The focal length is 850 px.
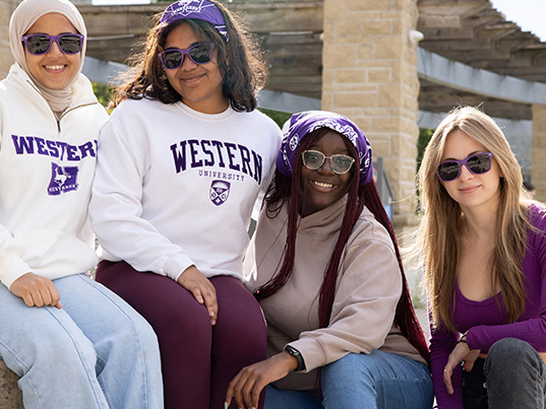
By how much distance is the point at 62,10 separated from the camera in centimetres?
288

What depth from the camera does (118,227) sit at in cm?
266

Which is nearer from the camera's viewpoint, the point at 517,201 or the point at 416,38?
the point at 517,201

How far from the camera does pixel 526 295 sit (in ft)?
9.15

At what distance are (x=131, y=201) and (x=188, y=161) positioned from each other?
23 cm

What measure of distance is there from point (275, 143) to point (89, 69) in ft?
30.6

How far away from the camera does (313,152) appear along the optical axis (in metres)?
2.81

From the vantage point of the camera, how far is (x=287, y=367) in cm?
255

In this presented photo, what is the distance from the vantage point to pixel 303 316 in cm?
283

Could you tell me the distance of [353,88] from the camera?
30.1 ft

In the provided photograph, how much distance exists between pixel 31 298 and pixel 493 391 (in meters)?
1.39

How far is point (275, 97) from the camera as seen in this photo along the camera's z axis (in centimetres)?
1438

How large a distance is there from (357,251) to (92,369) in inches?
37.8

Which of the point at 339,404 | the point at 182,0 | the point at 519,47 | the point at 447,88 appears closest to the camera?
the point at 339,404

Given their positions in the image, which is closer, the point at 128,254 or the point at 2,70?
the point at 128,254

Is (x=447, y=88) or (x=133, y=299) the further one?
(x=447, y=88)

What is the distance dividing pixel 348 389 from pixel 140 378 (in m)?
0.62

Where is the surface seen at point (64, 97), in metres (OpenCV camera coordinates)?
(-0.72, -0.37, 2.91)

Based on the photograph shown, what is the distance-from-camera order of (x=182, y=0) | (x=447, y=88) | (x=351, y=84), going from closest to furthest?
(x=182, y=0)
(x=351, y=84)
(x=447, y=88)

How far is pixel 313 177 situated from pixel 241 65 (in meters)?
0.52

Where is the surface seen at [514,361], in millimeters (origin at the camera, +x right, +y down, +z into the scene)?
(713, 464, 2515)

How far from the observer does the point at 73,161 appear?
9.04 feet

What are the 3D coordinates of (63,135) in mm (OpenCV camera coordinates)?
(-691, -228, 2788)
